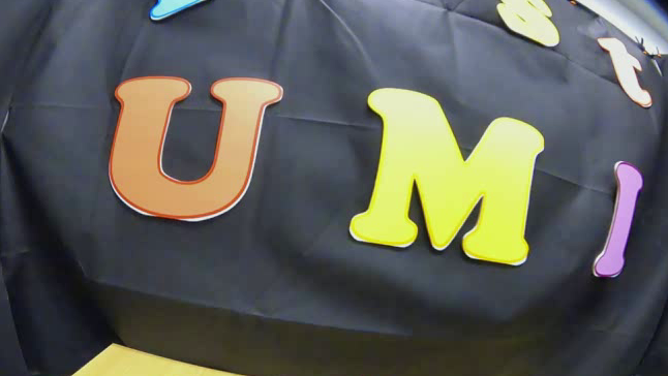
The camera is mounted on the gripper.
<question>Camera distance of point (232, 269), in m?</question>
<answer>0.518 meters</answer>
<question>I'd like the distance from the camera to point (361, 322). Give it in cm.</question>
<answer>51.9 centimeters</answer>
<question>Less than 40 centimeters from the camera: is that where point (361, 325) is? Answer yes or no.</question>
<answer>no</answer>
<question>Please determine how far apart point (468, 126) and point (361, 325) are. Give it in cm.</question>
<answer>44.0 centimeters</answer>
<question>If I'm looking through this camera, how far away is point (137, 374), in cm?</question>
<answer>44.1 centimeters</answer>
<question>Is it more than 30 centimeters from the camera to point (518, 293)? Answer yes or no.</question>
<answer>yes</answer>
